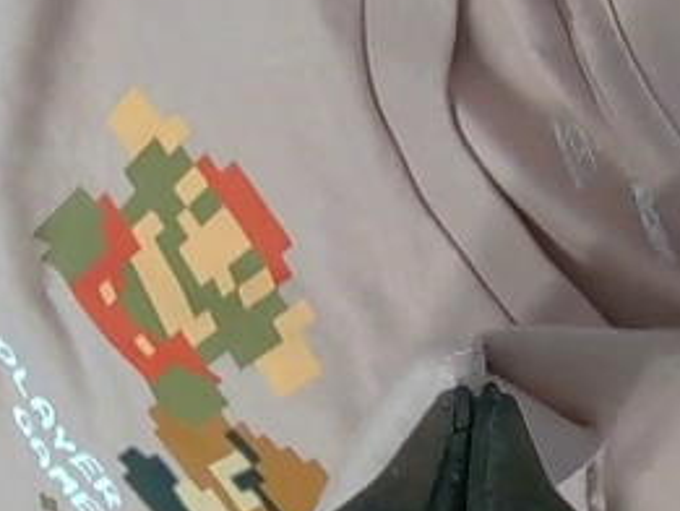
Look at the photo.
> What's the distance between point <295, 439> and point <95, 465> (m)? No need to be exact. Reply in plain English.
The distance is about 0.12 metres.
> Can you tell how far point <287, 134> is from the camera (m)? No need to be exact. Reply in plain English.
0.27 metres.
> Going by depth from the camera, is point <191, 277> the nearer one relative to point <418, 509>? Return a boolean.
false
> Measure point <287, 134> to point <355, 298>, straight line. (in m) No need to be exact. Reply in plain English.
roughly 0.05 metres
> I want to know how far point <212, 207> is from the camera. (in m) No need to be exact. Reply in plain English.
Roughly 0.30 metres.
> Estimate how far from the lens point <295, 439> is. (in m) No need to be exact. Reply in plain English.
About 0.31 metres from the camera.
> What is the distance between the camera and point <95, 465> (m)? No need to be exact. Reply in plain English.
Roughly 0.41 metres.
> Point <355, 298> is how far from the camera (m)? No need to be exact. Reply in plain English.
Roughly 0.28 metres.
